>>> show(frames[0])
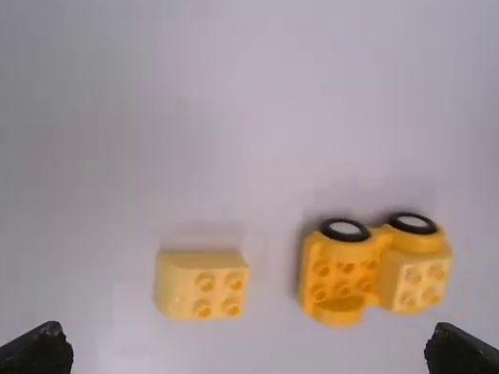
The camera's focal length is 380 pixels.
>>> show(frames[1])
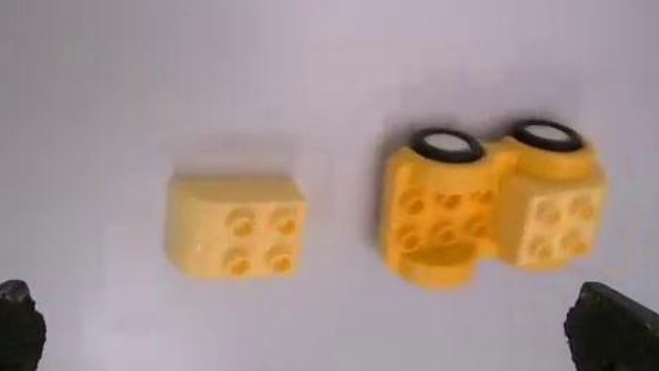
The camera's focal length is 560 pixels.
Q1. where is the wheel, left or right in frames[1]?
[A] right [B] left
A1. A

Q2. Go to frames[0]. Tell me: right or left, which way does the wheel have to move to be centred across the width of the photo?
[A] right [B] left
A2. B

